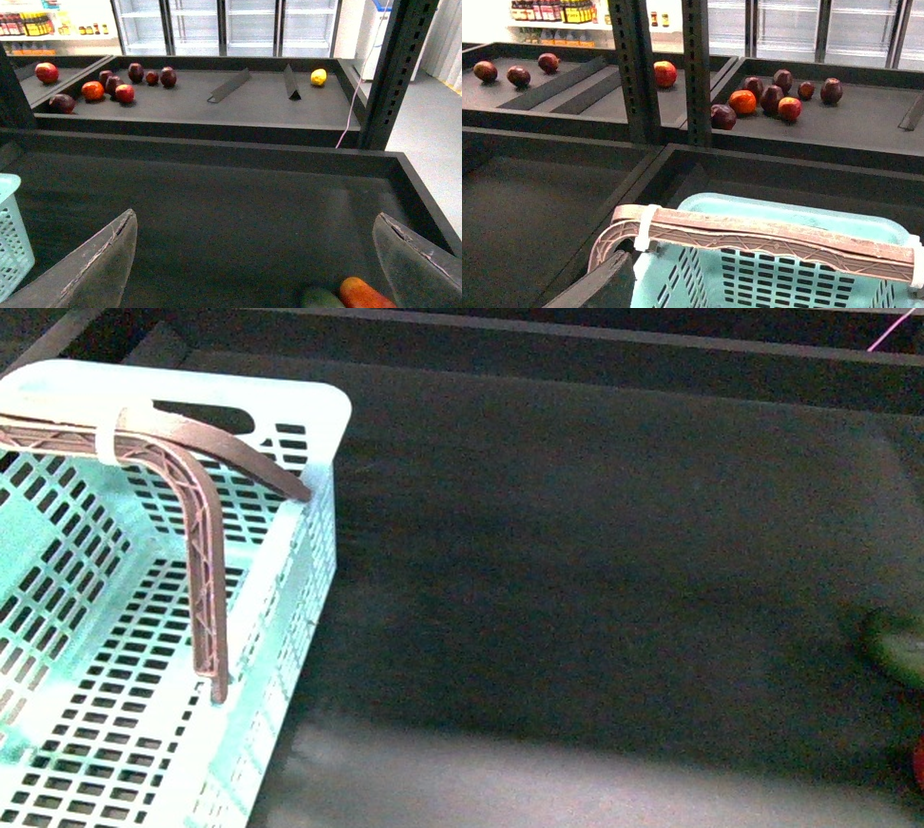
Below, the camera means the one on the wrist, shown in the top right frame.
range to the handle at (779,240): 27.3 centimeters
end effector tip to the basket at (779,211) distance: 38.7 centimeters
